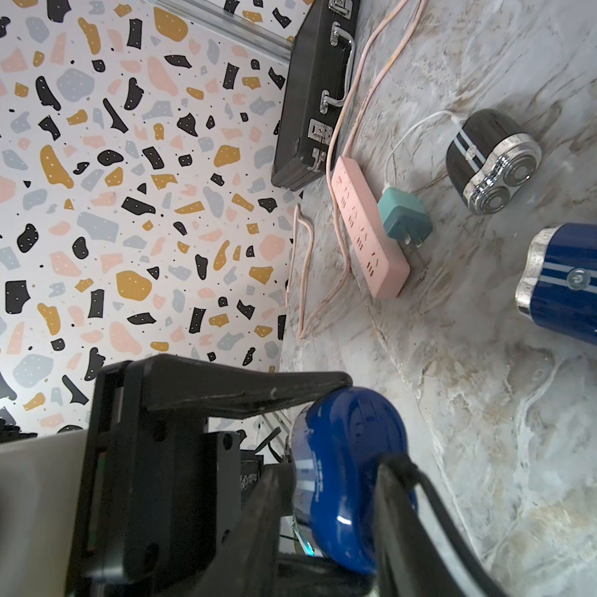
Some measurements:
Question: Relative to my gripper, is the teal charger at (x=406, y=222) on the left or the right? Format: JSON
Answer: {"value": "right"}

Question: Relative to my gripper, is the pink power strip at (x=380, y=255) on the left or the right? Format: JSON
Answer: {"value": "right"}

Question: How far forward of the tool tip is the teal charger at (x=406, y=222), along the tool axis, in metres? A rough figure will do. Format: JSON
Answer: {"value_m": 0.24}

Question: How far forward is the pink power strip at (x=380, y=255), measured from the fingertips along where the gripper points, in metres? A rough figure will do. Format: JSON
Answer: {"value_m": 0.26}

